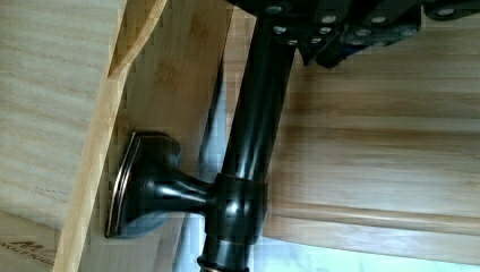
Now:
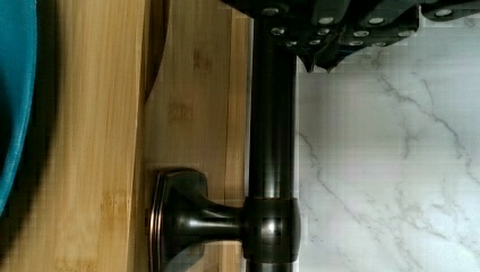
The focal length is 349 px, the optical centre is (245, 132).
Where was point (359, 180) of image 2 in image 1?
[58, 118]
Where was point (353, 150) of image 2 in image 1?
[60, 95]
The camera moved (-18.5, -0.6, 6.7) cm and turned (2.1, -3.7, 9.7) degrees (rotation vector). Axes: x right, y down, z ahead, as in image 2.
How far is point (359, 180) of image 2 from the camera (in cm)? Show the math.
In image 1: (58, 118)
Lens distortion: small
Without the rotation = (58, 118) rotated by (-2.1, 3.7, -9.7) degrees = (87, 160)
Shift in x = 87 − 359 = -272 px
Pixels from centre = 87 − 245 = -158 px
Depth = (focal length × move right − pixels from centre × move ahead) / shift = (349 × (-18.5) − (-158) × 6.7) / (-272) = (-6456.5 − (-1058.6)) / (-272) = -5397.9 / (-272) = 19.8 cm
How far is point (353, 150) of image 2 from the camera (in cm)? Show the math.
In image 1: (60, 95)
Lens distortion: small
Without the rotation = (60, 95) rotated by (-2.1, 3.7, -9.7) degrees = (86, 138)
Shift in x = 86 − 353 = -267 px
Pixels from centre = 86 − 245 = -159 px
Depth = (focal length × move right − pixels from centre × move ahead) / shift = (349 × (-18.5) − (-159) × 6.7) / (-267) = (-6456.5 − (-1065.3)) / (-267) = -5391.2 / (-267) = 20.2 cm
